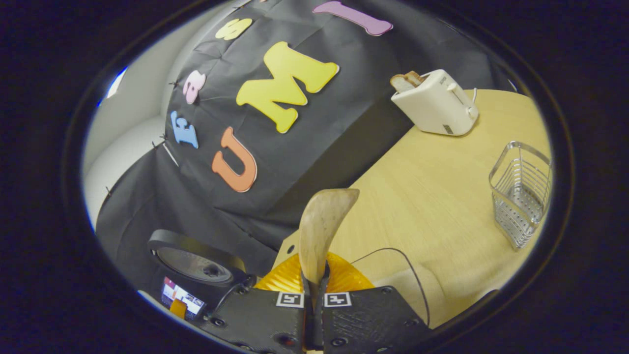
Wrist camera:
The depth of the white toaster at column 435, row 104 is 228 millimeters.
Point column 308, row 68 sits 408 millimeters from the camera.
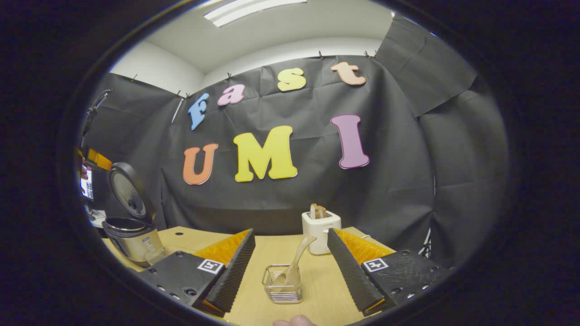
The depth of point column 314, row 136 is 734 millimeters.
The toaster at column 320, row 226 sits 462 millimeters from the camera.
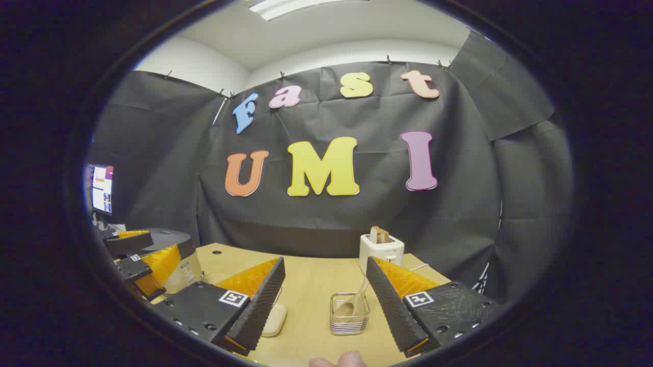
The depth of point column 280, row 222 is 844 millimeters.
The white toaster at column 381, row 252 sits 483 millimeters from the camera.
